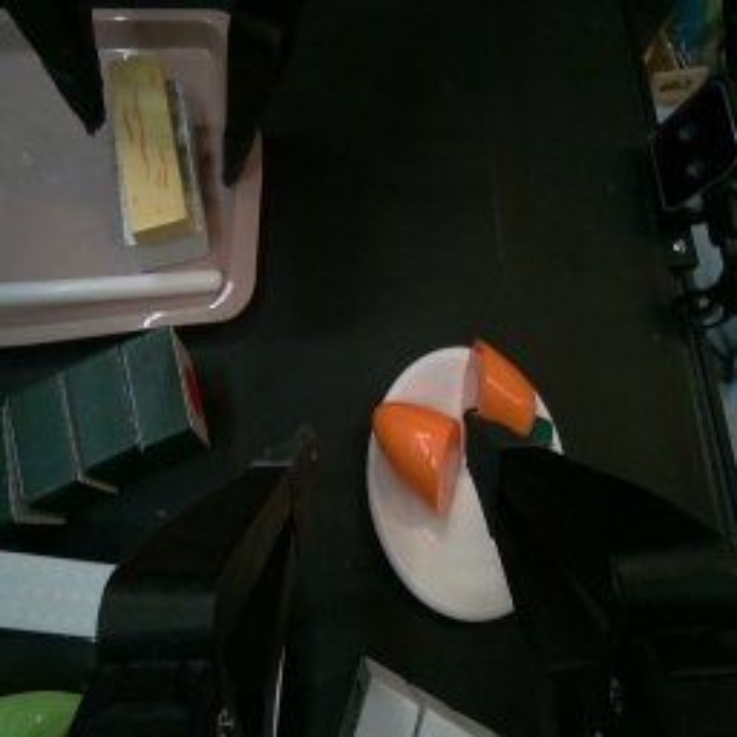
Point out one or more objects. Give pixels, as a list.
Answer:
- plate [441,548]

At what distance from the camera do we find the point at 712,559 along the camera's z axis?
2.82 inches

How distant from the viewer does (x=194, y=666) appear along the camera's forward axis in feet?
0.227

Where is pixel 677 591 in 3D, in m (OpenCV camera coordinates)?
(0.048, 0.026, 0.070)

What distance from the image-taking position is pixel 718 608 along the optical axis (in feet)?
0.230

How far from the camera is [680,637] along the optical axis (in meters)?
0.070

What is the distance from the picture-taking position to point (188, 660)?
6.9 cm

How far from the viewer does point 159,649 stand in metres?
0.069

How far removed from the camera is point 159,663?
0.069 metres

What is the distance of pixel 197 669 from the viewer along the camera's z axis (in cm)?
6.9

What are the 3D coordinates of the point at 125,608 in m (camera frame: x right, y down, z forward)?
(-0.039, 0.028, 0.070)
